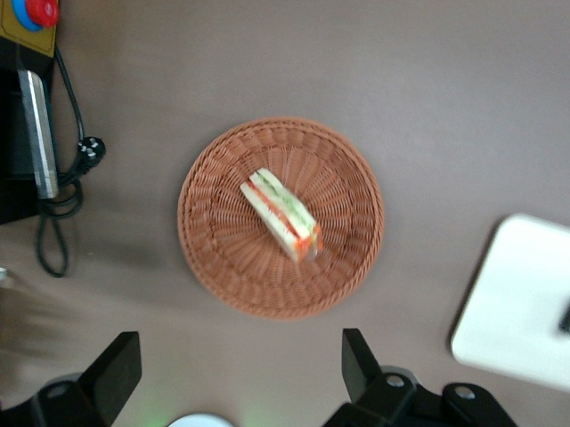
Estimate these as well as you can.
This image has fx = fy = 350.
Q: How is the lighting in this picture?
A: The lighting is soft and a little dim, with gentle shadows around the objects.
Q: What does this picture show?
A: A top-down view of a wedge-shaped sandwich in a round woven basket on a grey-beige surface, with black gripper parts at the bottom, a black cable at the left and a white object at the right.
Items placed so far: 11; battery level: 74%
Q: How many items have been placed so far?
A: 11 items
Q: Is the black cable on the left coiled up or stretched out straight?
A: Loosely coiled
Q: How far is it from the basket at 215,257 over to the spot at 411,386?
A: approximately 45.0 cm
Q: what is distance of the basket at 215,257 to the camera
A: approximately 52.8 cm
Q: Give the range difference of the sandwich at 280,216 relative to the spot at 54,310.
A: approximately -12.7 cm
